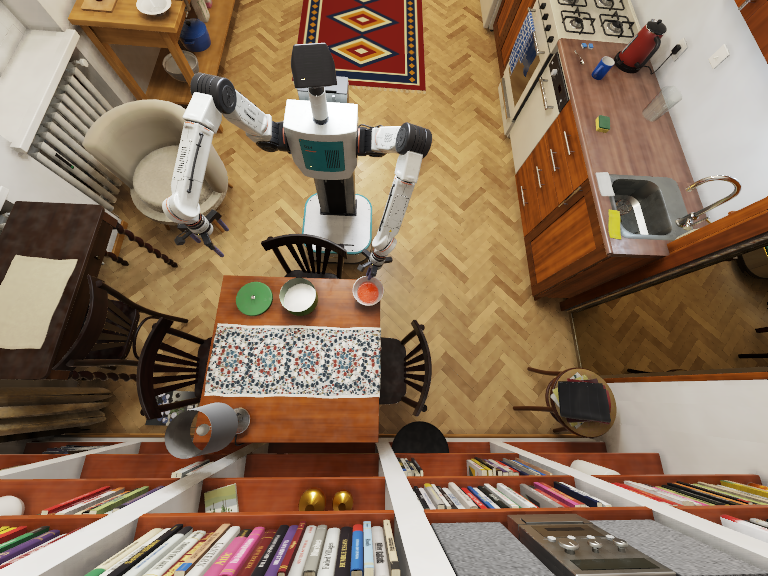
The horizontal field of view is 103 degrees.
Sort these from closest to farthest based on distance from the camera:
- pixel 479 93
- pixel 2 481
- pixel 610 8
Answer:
pixel 2 481
pixel 610 8
pixel 479 93

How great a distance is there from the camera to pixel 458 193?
2.685m

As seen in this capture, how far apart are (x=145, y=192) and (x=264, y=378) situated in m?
1.583

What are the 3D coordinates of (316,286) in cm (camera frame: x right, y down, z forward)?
(-33.7, -0.7, 153.3)

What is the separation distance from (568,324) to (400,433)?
1.548 metres

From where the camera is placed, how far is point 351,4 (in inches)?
131.74

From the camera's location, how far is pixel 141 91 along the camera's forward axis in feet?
7.761

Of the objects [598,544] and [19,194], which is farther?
[19,194]

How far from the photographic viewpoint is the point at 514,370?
2.241m

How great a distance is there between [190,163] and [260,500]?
1.129m

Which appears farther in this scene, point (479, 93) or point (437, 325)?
point (479, 93)

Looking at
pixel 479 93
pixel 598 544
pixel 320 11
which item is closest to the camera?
pixel 598 544

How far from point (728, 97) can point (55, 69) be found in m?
3.682

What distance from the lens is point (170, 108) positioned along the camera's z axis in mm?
1869

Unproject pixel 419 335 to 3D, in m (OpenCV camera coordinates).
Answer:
(0.172, 0.230, 1.485)

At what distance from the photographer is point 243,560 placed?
62.0 centimetres

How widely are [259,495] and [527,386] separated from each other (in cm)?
186.5

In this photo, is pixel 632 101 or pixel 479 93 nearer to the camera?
pixel 632 101

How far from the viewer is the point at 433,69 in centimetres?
313.2

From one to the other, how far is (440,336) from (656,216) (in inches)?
57.28

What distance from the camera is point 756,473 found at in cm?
119.4

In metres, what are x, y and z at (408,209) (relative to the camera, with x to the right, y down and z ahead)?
(0.207, -0.664, 2.599)

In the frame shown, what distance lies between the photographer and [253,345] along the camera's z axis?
1423mm
